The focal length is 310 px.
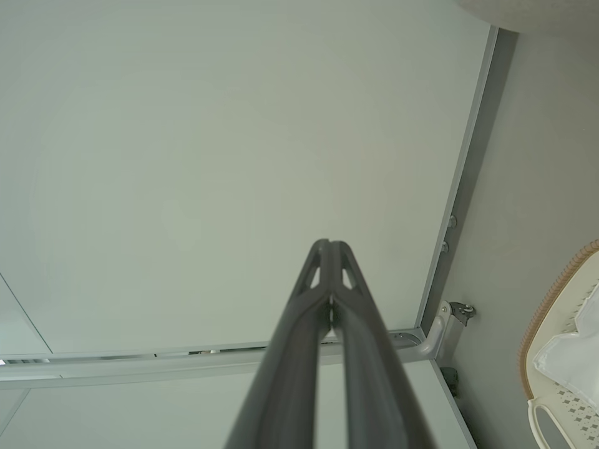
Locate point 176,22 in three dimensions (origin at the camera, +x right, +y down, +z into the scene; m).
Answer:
(-0.221, -0.365, 0.559)

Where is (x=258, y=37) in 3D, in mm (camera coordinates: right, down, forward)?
(-76, -351, 574)

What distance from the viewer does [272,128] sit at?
0.658m

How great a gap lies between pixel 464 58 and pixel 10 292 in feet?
3.966

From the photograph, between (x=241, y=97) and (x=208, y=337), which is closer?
(x=241, y=97)

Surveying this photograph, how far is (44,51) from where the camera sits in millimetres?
569

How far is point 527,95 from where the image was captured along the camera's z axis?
0.574 metres

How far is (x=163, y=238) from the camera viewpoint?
775 millimetres

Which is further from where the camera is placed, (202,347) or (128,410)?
(202,347)

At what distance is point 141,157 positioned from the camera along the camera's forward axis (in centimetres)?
67.3

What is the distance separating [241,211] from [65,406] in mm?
668

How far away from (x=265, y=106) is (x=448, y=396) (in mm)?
849

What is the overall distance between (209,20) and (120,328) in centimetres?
85.9

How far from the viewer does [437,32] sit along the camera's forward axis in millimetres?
569

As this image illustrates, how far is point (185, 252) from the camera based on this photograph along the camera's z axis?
79.9cm

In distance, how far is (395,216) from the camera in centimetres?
77.6

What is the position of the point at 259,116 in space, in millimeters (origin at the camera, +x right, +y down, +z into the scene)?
(-81, -225, 645)

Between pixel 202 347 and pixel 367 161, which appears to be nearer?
pixel 367 161

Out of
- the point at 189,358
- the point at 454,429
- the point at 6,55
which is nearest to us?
the point at 6,55

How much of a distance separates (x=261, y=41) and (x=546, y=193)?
0.609 metres

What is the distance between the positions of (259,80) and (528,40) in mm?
536

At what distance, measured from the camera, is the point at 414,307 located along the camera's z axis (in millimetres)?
949

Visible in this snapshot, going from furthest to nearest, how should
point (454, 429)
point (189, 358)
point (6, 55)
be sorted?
point (189, 358) > point (454, 429) > point (6, 55)
